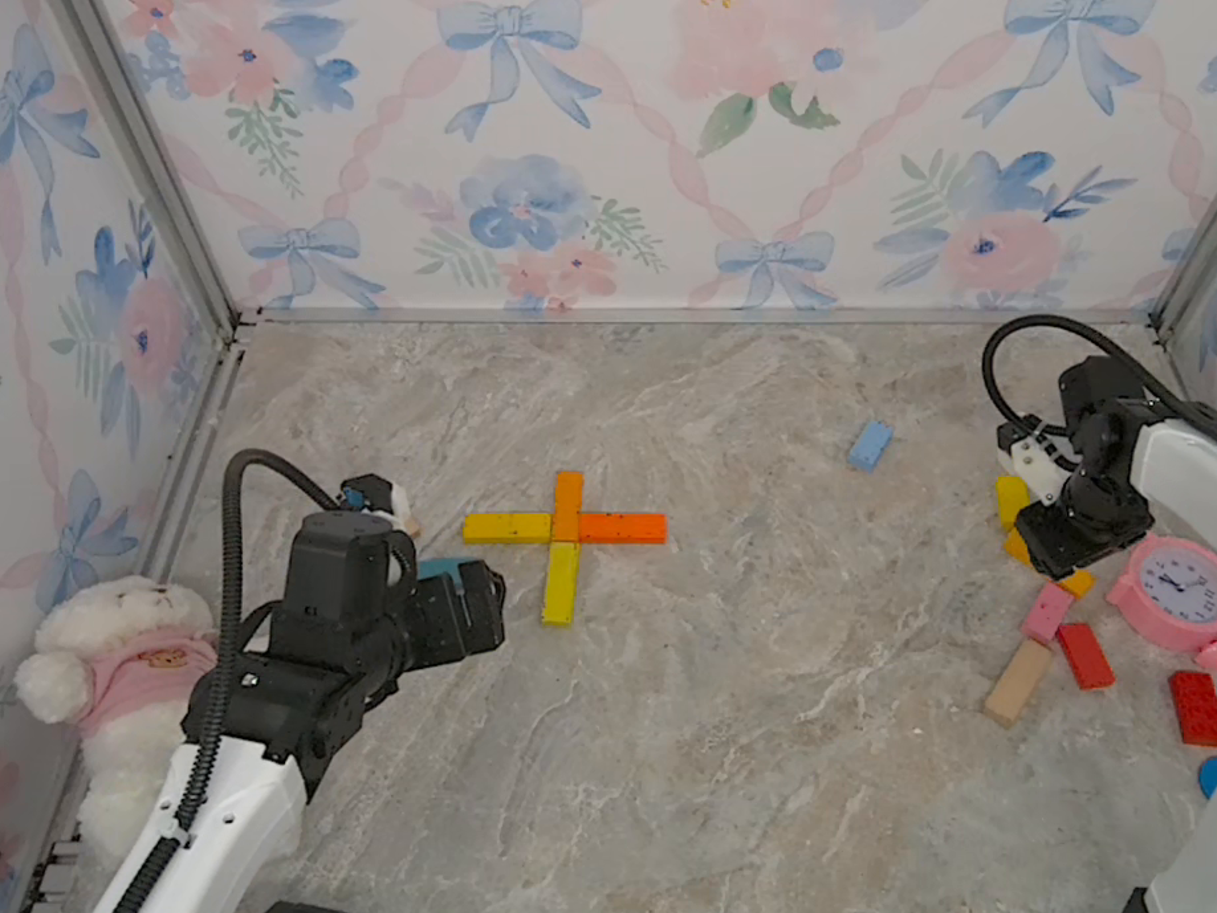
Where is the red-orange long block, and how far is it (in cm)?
(594, 526), 102.2 cm
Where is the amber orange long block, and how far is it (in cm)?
(572, 502), 104.8 cm
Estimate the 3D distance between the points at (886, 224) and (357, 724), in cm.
84.1
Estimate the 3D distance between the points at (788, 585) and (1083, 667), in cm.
28.5
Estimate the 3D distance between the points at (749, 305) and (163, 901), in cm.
94.7
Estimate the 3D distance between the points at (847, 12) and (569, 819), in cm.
79.3
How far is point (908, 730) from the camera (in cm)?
90.1
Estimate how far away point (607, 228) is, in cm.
117.1
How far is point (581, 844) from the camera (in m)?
0.841
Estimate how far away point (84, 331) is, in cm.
97.5
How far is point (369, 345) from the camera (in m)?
1.200
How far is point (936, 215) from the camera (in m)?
1.147
